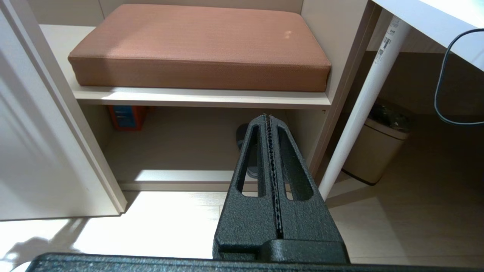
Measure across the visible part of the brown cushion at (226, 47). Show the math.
Actual span: about 66.2 cm
Endpoints: (79, 43), (321, 50)
Span in the image = sqrt((321 - 79)^2 + (50 - 43)^2) = 242 px
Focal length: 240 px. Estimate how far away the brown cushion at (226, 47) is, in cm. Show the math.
Distance = focal length * actual span / span in the image = 240 * 66.2 / 242 = 65.7 cm
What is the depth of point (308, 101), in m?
0.669
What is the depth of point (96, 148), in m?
0.672
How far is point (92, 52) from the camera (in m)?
0.612
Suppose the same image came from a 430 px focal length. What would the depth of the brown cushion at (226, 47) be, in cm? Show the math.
Distance = focal length * actual span / span in the image = 430 * 66.2 / 242 = 117.6 cm
